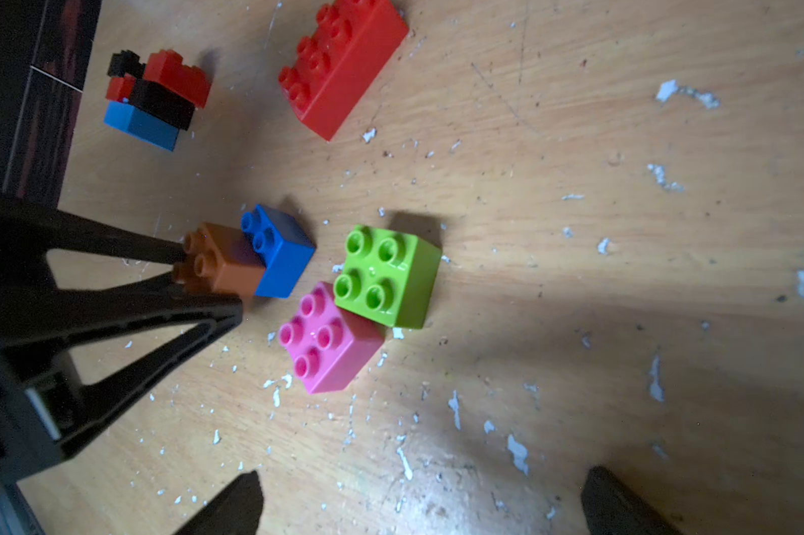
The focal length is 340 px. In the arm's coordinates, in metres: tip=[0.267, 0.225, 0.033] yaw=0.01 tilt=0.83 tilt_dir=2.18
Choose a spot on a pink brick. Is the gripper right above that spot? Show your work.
Pink brick: pixel (328, 338)
Spot straight below the gripper: (455, 465)
Gap right in the picture: about -0.045 m
Gap up in the picture: about 0.042 m
Picture right, in the arm's axes = (cos(yaw), sin(yaw)) = (cos(0.01), sin(0.01)) = (1.000, 0.010)
Picture up, in the arm's axes = (-sin(yaw), cos(yaw)) = (-0.010, 1.000)
Move = gap right * picture right + gap up * picture up = -0.045 * (1.000, 0.010) + 0.042 * (-0.010, 1.000) = (-0.045, 0.042) m
New position = tip + move = (0.267, 0.225) + (-0.045, 0.042) = (0.222, 0.267) m
Distance to move = sqrt((-0.045)^2 + 0.042^2) = 0.062 m
Lined up (within 0.02 m)? 0.062 >= 0.02, so no
